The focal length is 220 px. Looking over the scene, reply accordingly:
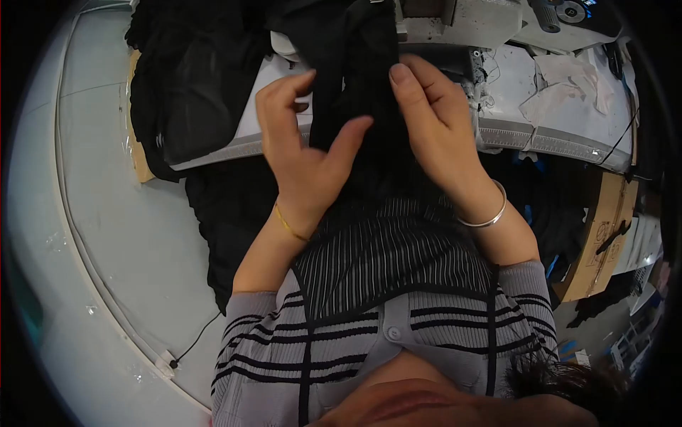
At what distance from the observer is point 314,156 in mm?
183

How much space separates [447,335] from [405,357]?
41 millimetres

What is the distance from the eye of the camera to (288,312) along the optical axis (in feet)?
0.65

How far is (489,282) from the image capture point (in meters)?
0.19

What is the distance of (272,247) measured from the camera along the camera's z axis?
0.904 ft

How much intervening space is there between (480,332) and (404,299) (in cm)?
8.3

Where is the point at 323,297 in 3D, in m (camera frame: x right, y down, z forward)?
(-0.019, 0.082, 0.199)

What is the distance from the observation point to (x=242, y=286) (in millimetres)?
303

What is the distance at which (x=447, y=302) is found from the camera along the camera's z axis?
0.18 metres

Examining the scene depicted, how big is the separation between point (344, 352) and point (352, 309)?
0.04 m

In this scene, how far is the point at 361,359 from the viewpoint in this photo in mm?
147

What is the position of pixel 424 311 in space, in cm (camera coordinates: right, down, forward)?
(7.3, 9.0, 17.4)

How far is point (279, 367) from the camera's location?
151 mm

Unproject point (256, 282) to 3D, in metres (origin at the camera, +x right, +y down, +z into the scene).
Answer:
(-0.127, 0.104, 0.291)

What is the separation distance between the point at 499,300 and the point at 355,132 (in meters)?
0.22

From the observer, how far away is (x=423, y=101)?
14.0 cm

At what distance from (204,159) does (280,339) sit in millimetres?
349

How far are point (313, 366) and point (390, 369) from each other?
0.06 m
